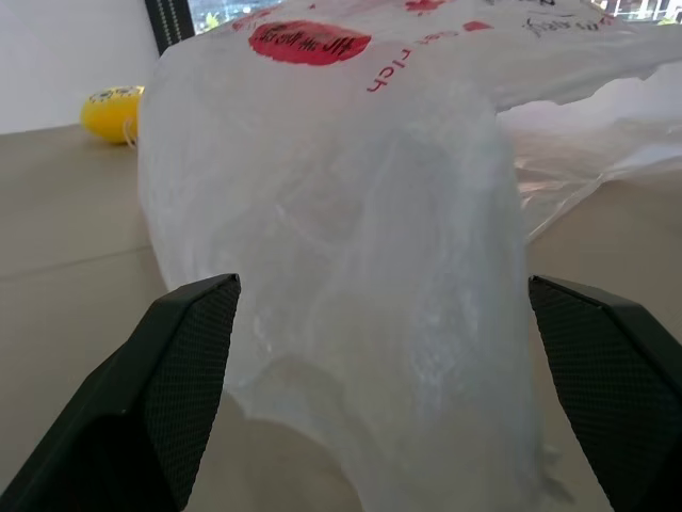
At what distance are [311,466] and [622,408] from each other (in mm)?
68

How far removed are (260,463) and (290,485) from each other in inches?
0.40

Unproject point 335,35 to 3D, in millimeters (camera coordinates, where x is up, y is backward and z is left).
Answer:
(83, -156, 3)

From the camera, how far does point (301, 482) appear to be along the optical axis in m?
0.101

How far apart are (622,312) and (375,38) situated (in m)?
0.125

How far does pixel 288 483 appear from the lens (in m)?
0.101

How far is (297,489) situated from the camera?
0.326ft

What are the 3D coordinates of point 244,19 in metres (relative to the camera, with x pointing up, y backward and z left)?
(0.116, -0.201, 0.048)

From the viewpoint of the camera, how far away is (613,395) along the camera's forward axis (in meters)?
0.071

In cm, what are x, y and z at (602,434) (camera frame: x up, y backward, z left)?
(-3.1, -7.4, -4.6)

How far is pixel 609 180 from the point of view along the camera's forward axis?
25.1cm

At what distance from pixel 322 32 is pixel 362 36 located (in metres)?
0.017

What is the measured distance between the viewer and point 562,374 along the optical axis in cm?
8.6

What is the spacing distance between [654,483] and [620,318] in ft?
0.083

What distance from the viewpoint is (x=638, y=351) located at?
0.066m

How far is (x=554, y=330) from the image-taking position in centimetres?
9.0

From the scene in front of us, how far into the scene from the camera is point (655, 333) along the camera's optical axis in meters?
0.069
